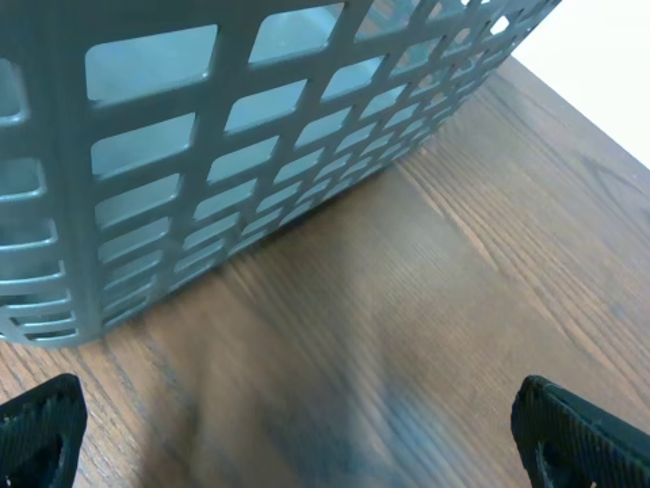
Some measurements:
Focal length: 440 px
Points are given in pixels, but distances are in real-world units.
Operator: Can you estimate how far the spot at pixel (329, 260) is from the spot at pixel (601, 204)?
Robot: Close to 0.340 m.
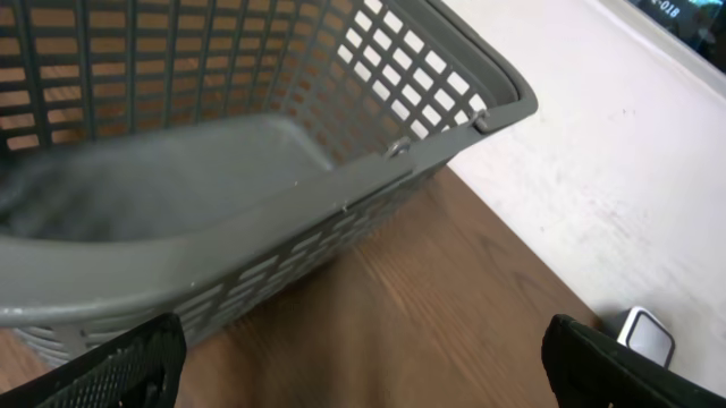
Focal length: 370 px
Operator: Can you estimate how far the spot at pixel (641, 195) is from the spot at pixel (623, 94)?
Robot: Close to 0.161 m.
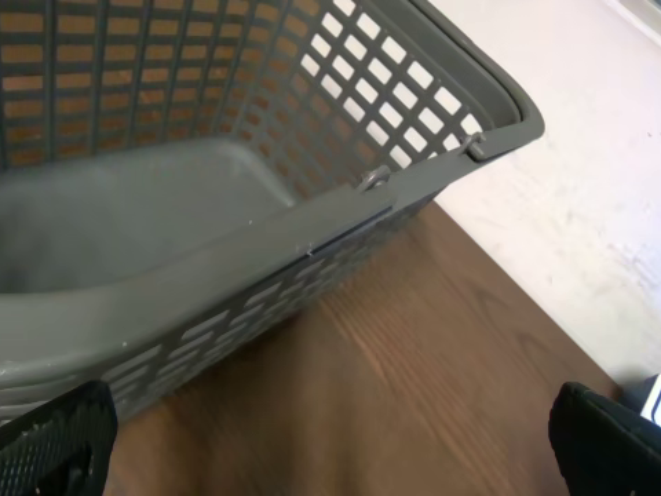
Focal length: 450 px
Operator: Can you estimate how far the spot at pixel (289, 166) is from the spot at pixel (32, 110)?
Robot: Close to 0.248 m.
